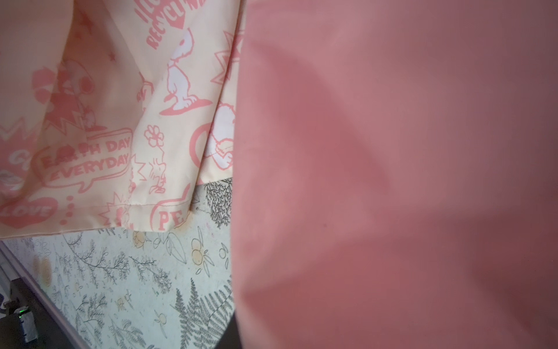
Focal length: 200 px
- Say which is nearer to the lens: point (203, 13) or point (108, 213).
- point (203, 13)
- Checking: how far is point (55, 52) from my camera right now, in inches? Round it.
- 5 inches
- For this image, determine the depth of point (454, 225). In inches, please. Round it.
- 3 inches
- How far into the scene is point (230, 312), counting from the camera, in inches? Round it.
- 3 inches
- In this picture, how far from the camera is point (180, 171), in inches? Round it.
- 5 inches
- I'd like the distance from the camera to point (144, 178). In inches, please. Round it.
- 6 inches
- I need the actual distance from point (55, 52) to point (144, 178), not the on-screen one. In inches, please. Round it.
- 3 inches
